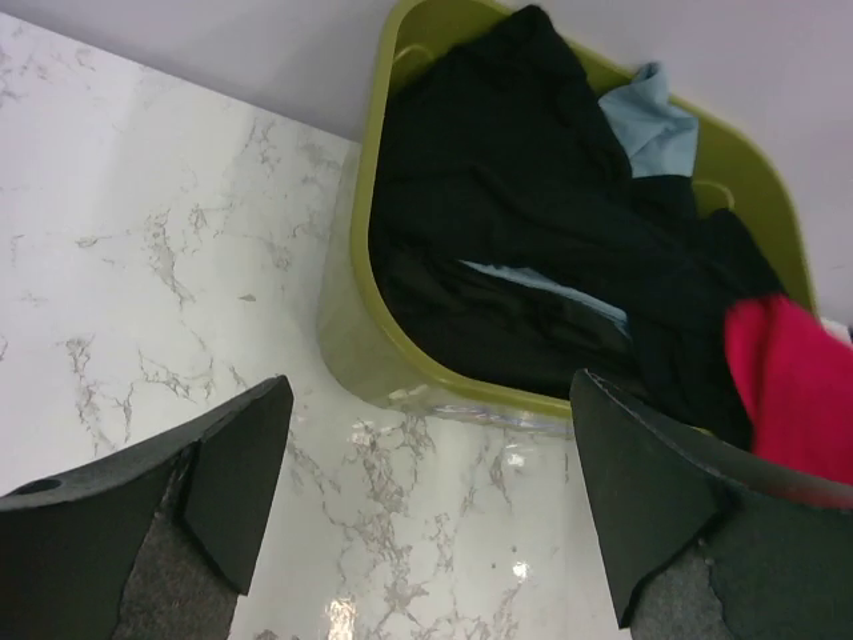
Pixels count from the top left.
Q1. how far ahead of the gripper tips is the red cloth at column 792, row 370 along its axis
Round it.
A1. 0.08 metres.

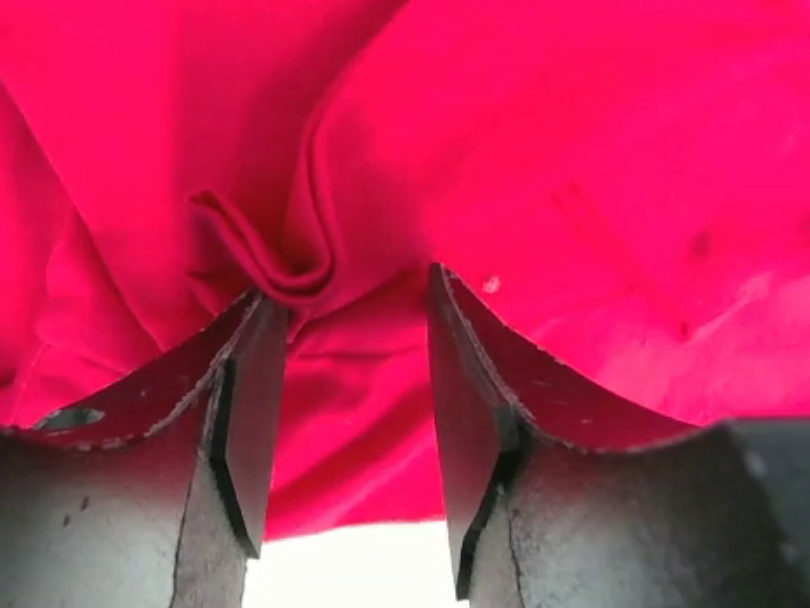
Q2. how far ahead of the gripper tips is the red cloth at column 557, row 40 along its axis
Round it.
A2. 0.03 metres.

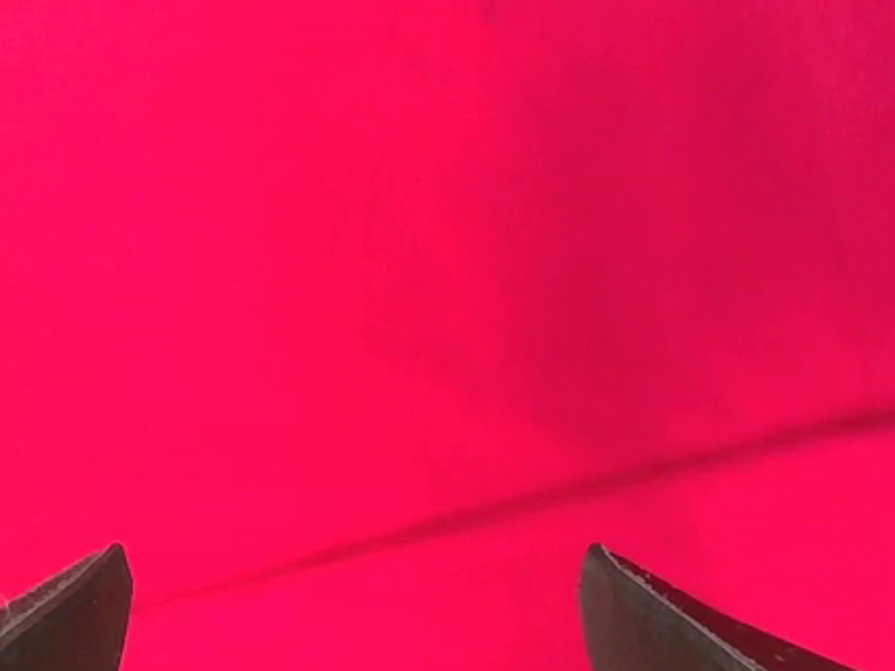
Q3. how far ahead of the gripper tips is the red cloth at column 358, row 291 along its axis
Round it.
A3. 0.12 metres.

